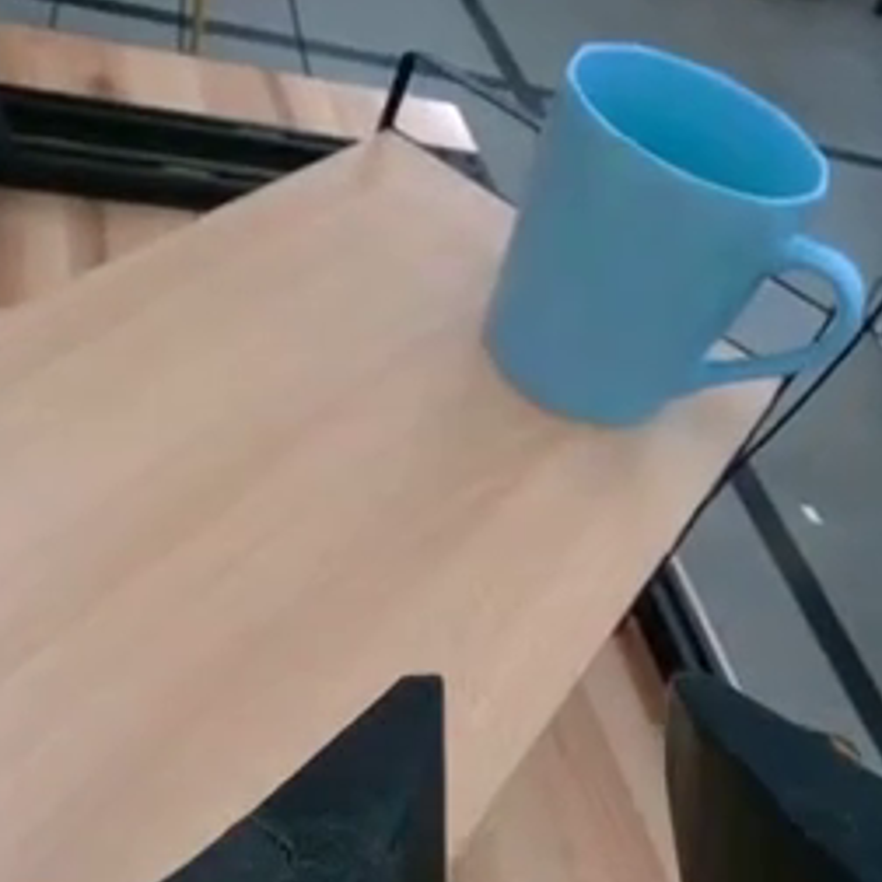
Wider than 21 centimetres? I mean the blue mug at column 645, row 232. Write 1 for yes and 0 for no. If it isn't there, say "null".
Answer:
0
